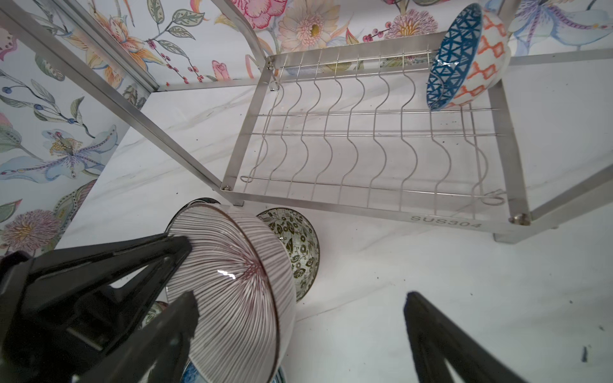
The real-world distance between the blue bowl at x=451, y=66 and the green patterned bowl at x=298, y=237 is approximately 32.8 cm.
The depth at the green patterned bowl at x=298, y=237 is 31.0 cm.
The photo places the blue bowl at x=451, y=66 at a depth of 31.8 cm.
